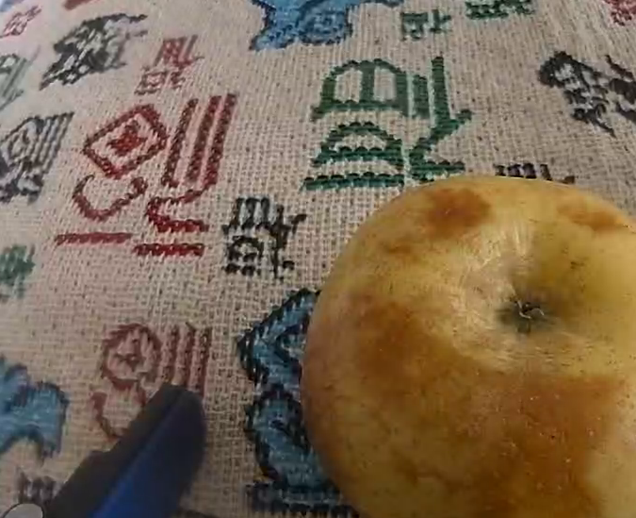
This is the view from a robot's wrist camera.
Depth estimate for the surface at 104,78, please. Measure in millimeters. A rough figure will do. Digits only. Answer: 196
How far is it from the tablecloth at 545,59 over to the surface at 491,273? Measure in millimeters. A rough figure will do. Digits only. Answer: 118
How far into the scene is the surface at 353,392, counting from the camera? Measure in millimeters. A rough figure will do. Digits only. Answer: 72
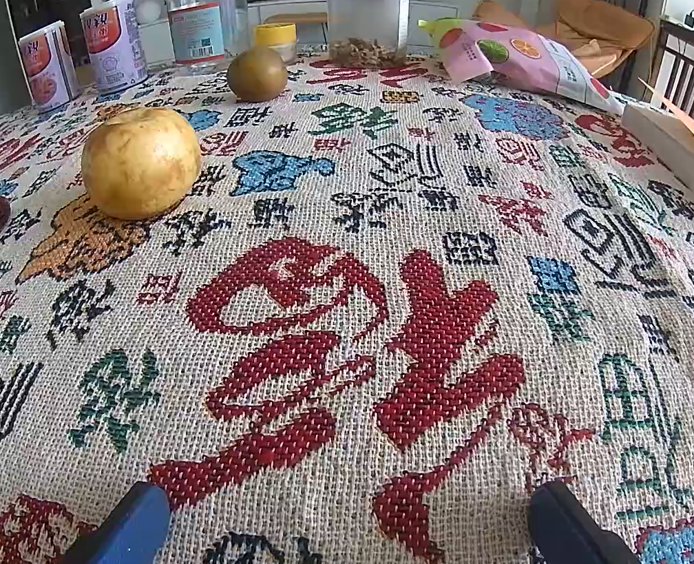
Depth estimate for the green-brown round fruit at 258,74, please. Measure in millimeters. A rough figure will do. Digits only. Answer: 296
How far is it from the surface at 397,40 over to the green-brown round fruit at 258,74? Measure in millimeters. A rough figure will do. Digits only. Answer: 168
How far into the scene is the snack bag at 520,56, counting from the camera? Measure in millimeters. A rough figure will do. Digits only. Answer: 336
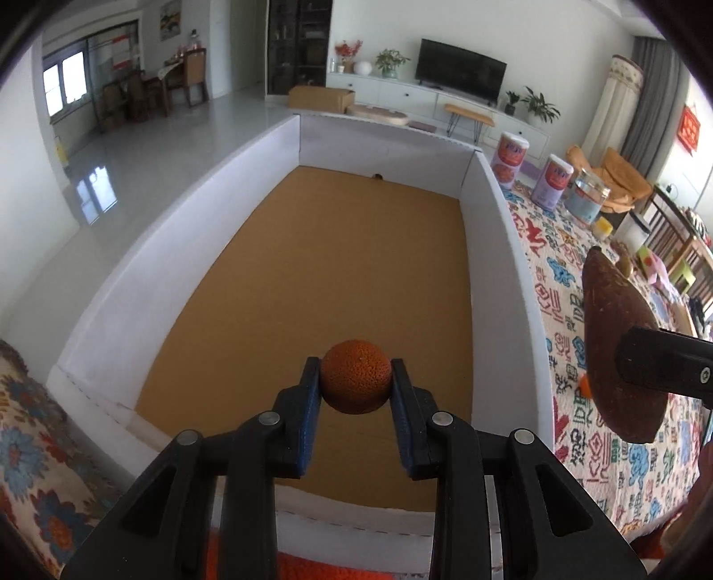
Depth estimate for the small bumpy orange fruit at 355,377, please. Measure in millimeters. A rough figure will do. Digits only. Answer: 97
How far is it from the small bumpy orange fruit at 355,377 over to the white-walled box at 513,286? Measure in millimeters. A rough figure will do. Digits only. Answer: 158
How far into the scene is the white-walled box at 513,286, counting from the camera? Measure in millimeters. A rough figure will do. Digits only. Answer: 189
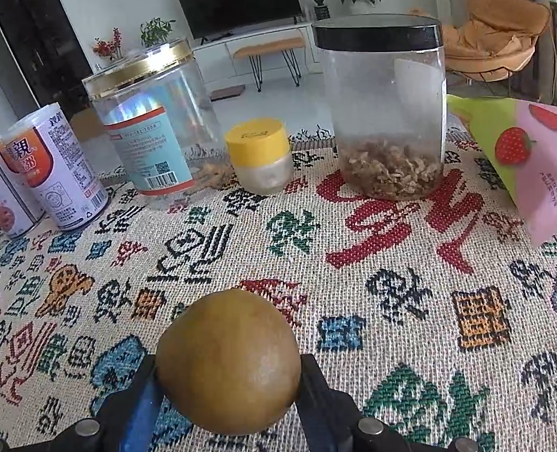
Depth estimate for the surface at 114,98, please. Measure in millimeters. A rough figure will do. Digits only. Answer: 199
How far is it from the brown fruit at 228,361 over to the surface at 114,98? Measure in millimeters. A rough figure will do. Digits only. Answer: 195
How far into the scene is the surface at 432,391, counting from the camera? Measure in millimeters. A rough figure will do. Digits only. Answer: 117
